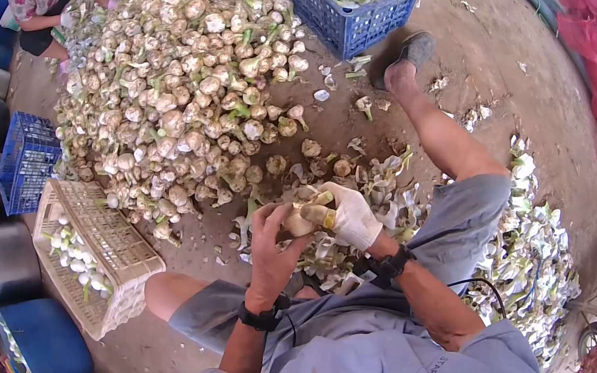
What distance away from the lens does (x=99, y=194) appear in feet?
2.698

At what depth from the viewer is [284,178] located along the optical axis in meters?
0.764

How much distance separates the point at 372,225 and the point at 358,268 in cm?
8.3

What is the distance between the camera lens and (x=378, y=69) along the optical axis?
0.717 meters

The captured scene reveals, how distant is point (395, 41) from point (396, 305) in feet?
2.498

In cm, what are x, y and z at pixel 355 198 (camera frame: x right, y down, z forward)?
(8.6, 1.8, 38.8)

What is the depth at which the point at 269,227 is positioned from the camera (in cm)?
38.0

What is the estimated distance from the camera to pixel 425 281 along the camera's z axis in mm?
343

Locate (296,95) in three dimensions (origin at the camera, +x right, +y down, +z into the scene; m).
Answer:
(-0.004, -0.276, 0.760)

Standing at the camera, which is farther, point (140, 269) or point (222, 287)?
point (140, 269)

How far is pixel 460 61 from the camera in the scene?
695 millimetres

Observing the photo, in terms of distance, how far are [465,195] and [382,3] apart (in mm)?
491

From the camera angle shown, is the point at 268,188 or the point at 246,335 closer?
the point at 246,335

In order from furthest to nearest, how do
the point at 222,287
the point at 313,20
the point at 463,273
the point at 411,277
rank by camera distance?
the point at 313,20 > the point at 222,287 > the point at 463,273 > the point at 411,277

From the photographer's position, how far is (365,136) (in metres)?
0.739

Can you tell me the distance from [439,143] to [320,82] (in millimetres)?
411

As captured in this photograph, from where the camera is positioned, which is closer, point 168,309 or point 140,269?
point 168,309

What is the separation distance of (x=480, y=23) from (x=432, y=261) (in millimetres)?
931

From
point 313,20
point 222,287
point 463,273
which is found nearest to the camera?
point 463,273

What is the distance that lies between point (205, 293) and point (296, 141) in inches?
19.18

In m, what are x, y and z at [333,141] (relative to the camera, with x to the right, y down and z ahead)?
(0.102, -0.132, 0.751)

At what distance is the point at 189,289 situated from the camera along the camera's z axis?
476 millimetres

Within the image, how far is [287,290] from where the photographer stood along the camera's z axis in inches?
28.03
